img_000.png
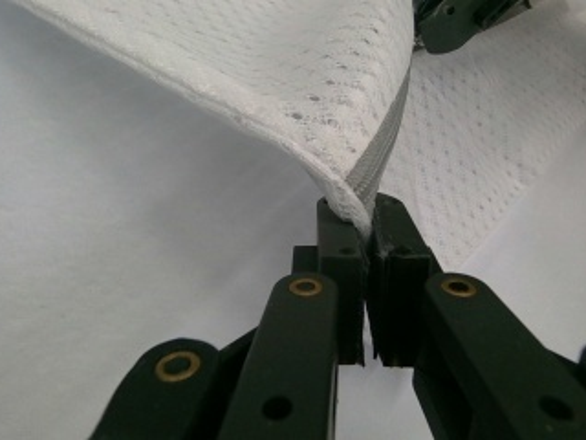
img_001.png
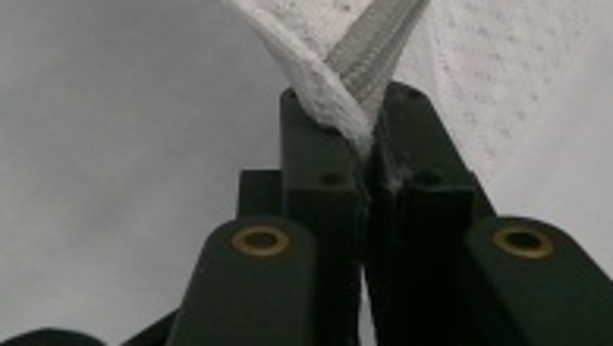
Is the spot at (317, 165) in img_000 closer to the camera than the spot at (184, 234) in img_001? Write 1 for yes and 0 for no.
1
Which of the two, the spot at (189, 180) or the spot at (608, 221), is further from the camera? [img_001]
spot at (608, 221)
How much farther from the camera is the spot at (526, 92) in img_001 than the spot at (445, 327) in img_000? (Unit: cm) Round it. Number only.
12
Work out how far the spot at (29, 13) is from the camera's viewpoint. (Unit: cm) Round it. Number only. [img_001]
13
